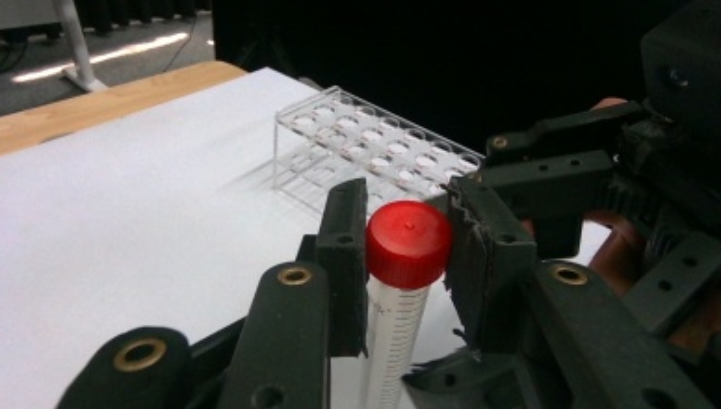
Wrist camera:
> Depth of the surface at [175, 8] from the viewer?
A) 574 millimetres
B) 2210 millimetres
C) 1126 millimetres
B) 2210 millimetres
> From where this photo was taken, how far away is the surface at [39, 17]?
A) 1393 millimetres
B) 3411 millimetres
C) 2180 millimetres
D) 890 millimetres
A) 1393 millimetres
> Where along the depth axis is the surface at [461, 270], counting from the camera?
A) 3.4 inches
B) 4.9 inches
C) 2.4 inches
A) 3.4 inches
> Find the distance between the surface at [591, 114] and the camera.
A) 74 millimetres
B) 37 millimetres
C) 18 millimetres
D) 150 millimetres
D) 150 millimetres
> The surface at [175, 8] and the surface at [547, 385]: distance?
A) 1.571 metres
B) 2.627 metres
B) 2.627 metres
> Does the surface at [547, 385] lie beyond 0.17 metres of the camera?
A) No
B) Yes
A) No
